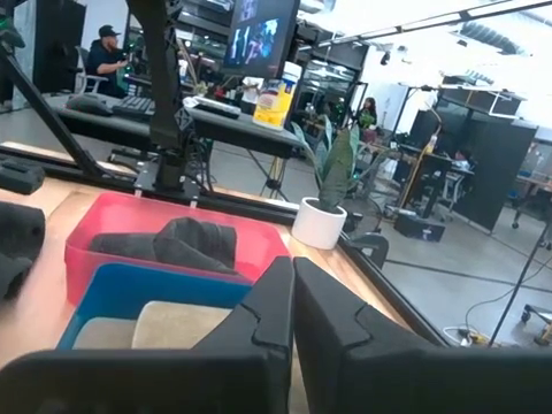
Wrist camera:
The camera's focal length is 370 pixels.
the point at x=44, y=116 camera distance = 63.8 cm
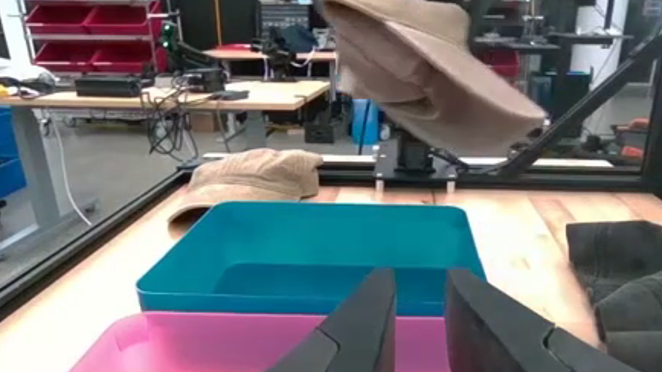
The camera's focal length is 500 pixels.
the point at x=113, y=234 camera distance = 62.4 cm
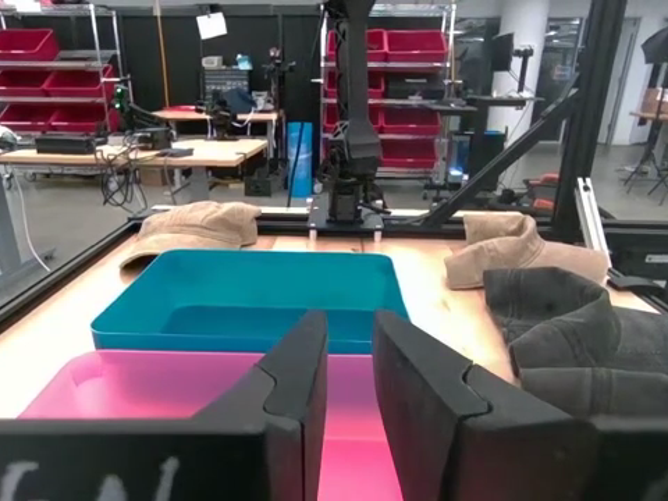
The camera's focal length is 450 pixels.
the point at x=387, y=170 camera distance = 491.7 cm
